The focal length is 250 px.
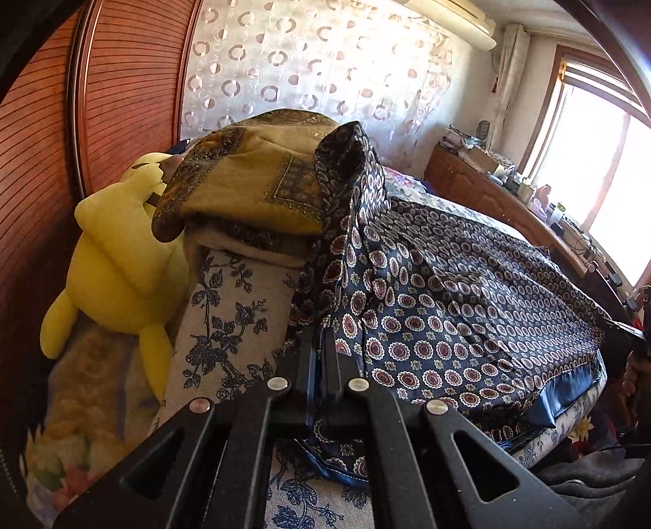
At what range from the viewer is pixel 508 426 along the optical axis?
0.355 feet

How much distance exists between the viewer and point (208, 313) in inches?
5.70

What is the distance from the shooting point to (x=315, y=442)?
0.337 ft

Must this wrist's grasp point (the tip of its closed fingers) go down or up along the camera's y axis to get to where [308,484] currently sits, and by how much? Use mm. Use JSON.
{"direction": "down", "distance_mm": 69}

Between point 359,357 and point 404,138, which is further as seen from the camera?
point 404,138

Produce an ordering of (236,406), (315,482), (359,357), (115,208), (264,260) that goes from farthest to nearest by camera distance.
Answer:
(115,208) → (264,260) → (359,357) → (315,482) → (236,406)

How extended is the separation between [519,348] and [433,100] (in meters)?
2.280

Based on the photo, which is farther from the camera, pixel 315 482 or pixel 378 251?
pixel 378 251

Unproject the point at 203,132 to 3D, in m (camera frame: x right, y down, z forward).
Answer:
(-0.965, -1.173, 1.681)

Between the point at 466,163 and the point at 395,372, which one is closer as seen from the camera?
the point at 395,372

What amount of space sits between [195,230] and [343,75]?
2026 mm

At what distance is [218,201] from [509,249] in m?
0.428

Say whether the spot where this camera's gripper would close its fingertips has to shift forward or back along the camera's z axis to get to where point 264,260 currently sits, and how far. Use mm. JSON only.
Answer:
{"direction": "forward", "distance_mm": 55}

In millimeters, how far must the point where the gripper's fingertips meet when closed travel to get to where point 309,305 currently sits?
19

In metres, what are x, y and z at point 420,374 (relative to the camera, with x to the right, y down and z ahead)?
(0.063, 0.063, 0.137)

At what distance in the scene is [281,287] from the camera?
17.5 cm

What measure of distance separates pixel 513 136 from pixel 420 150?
919 mm

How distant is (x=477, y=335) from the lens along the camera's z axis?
17.5 centimetres

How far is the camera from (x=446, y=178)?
6.039 ft

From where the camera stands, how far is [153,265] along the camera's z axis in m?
0.275

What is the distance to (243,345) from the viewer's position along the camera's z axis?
13.6cm

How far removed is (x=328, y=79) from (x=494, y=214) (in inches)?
62.43

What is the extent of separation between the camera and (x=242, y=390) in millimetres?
117

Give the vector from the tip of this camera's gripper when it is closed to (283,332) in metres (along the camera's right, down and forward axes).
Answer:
(-0.022, 0.001, 0.019)

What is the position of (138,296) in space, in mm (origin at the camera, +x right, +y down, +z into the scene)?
(-238, 31, 267)

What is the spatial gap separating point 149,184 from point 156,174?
0.028 metres

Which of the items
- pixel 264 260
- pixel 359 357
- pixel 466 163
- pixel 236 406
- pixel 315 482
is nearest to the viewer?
pixel 236 406
